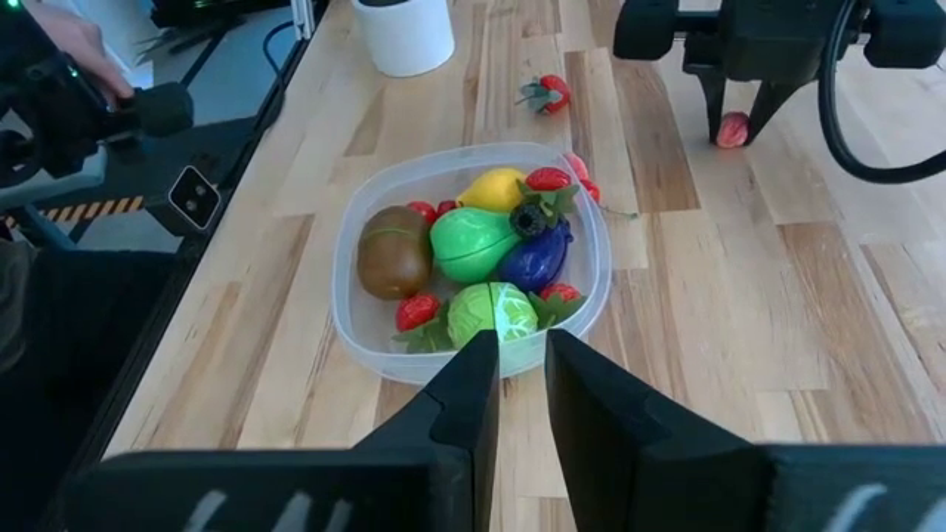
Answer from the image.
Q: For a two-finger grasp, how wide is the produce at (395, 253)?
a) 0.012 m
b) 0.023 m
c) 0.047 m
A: c)
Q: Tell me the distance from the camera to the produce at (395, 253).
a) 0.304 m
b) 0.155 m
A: a)
